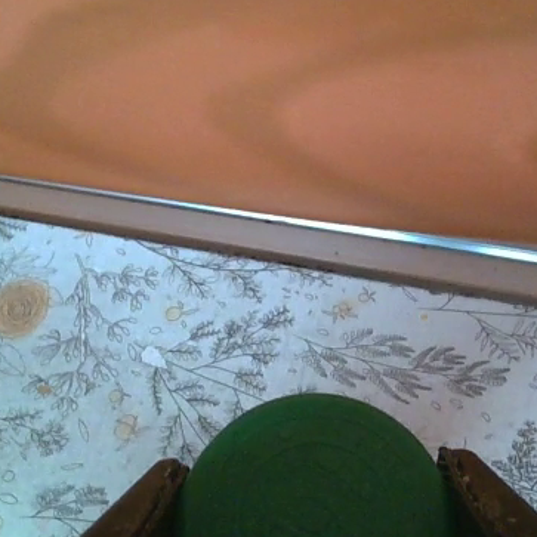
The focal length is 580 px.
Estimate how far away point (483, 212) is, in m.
0.332
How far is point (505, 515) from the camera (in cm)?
6.9
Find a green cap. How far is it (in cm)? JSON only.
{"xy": [315, 536], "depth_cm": 7.6}
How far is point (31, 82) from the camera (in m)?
0.333
